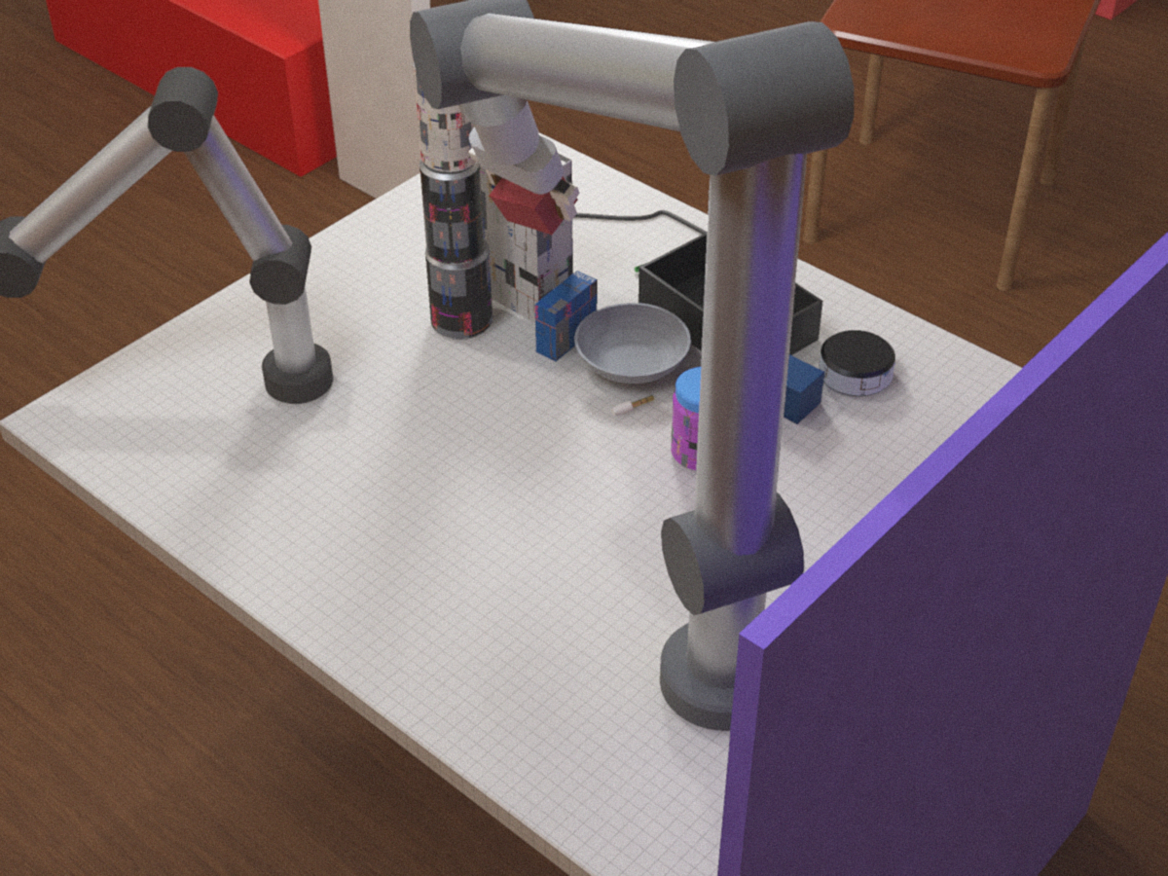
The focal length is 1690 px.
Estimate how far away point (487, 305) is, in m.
1.973
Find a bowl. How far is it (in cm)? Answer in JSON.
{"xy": [632, 342], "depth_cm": 197.8}
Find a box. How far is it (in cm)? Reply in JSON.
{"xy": [564, 314], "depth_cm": 192.6}
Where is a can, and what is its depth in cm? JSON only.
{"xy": [460, 297], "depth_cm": 194.1}
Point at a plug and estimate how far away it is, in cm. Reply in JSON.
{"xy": [630, 406], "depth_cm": 188.6}
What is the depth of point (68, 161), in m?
3.488
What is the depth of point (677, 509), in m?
1.780
